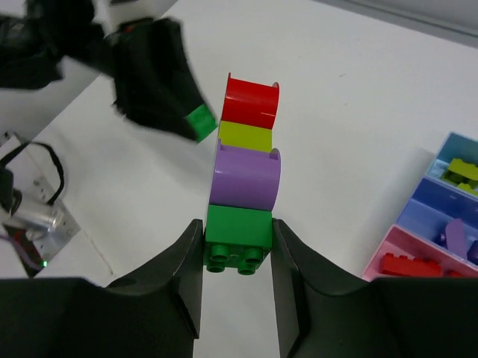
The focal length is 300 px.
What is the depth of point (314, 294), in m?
0.063
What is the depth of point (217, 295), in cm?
44.4
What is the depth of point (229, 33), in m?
0.687
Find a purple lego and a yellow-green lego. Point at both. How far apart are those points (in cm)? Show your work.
Purple lego: pixel (246, 178), depth ≈ 13.9 cm
Yellow-green lego: pixel (234, 134), depth ≈ 16.9 cm
Difference in the image plane ≈ 2.7 cm
Depth difference = 16.9 − 13.9 = 3.0 cm
Total distance = √(difference in the image plane² + depth difference²) = √(2.7² + 3.0²) = 4.0 cm
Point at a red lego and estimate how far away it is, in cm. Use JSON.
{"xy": [396, 266], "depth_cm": 36.0}
